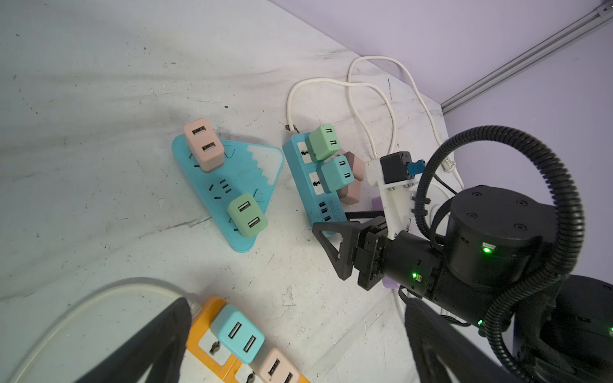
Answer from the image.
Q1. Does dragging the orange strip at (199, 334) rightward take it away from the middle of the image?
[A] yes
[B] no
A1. B

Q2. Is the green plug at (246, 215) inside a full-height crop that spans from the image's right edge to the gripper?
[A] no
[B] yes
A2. A

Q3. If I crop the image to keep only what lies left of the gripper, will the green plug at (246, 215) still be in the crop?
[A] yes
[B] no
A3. A

